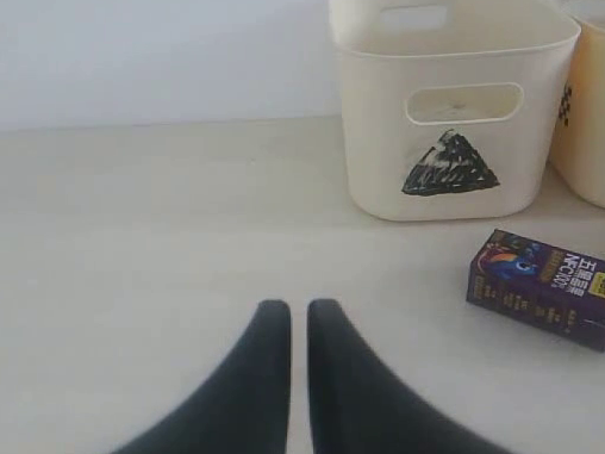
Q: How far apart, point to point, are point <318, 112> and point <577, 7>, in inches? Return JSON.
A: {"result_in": 11.6}
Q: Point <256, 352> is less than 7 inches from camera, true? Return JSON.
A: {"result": true}
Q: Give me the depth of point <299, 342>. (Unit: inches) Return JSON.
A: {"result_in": 4.4}
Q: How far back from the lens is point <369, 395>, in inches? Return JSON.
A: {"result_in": 3.1}
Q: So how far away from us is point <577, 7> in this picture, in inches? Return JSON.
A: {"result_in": 23.9}
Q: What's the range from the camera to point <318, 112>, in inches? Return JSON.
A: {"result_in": 27.5}
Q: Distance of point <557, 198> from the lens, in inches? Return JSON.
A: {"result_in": 19.9}
